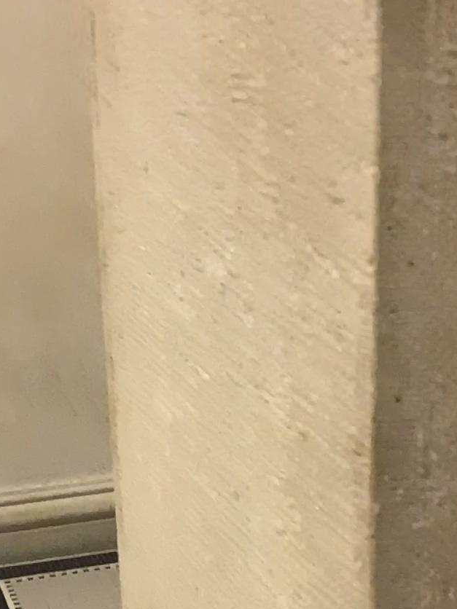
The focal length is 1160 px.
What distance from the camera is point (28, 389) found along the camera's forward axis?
4.16 meters

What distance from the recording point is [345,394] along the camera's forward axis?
54 cm

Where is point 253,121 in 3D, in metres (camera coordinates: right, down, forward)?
(0.01, -0.10, 0.64)

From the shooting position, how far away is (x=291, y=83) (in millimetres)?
580

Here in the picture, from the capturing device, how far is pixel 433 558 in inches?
21.7

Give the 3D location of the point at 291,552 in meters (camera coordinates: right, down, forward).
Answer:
(0.03, 0.14, 0.64)

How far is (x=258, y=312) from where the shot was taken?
0.65 metres

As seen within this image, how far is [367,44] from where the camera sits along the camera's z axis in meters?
0.50

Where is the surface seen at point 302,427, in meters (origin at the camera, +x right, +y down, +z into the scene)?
(0.04, 0.06, 0.60)

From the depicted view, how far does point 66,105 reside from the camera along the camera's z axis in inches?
159

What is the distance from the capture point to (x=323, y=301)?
553 mm

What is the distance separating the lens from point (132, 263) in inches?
35.0
